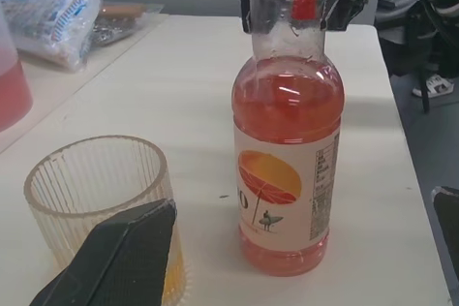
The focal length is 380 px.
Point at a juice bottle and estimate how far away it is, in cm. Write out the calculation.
Position in the image: (288, 89)
Edges: (232, 107), (342, 107)
Size in pixels = 342 - 232 = 110 px
Physical size ≈ 5.8 cm
Depth = focal length * physical size / size in pixels = 380 * 5.8 / 110 = 20.0 cm
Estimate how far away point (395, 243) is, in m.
0.270
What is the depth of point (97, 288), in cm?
6.1
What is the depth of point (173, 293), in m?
0.232
